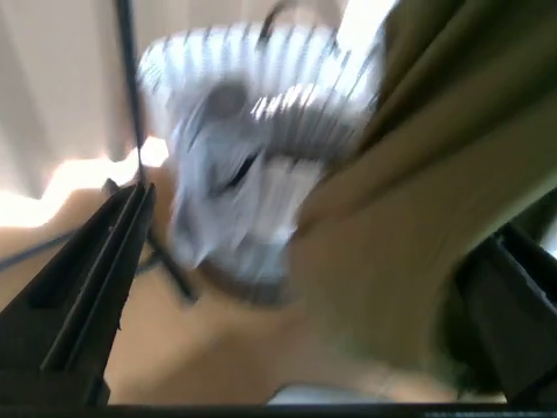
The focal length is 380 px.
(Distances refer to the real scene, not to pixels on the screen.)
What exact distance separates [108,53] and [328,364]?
2.518 ft

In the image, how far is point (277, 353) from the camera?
0.787 m

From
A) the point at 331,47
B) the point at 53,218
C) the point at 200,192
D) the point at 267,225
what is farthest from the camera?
the point at 53,218

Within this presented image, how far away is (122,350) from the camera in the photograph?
0.727m

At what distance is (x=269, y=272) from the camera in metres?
0.692

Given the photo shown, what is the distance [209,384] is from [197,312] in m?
0.145

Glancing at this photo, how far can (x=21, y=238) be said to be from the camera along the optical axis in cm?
81.2

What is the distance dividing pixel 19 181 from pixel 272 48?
59.2cm

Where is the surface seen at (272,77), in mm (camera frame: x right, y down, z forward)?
(-15, -252, 722)

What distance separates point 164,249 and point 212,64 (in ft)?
1.378

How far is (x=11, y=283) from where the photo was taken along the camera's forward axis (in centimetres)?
75.5

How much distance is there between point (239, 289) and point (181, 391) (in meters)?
0.218

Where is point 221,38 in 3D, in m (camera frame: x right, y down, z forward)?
(-0.100, -0.291, 0.642)

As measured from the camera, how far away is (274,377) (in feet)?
2.476

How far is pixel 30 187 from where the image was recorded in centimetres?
80.4

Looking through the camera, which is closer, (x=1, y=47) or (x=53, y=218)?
(x=1, y=47)

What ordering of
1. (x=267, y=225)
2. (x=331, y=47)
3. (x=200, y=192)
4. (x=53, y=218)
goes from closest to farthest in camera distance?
(x=200, y=192) < (x=267, y=225) < (x=331, y=47) < (x=53, y=218)

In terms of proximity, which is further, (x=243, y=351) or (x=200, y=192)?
(x=243, y=351)

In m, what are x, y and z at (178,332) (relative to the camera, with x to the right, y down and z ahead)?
(-0.208, 0.252, 0.766)

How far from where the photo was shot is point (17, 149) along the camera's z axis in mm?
728

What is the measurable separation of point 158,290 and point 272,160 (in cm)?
48.5

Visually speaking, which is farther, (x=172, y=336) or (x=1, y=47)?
(x=172, y=336)

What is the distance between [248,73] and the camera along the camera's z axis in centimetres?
70.1
